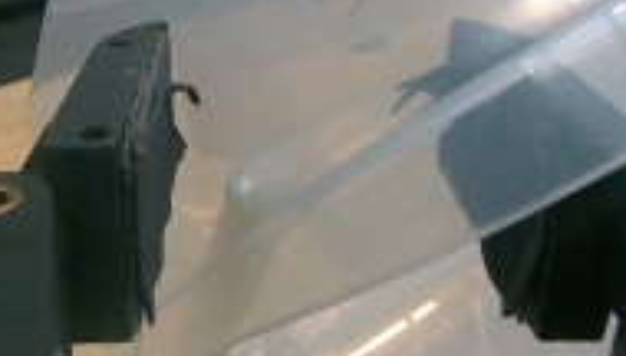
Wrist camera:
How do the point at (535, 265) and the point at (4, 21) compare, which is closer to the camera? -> The closer one is the point at (535, 265).
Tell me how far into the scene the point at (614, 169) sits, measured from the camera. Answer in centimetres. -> Depth: 7.6 centimetres.
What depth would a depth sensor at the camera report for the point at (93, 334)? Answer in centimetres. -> Its depth is about 8.2 centimetres.
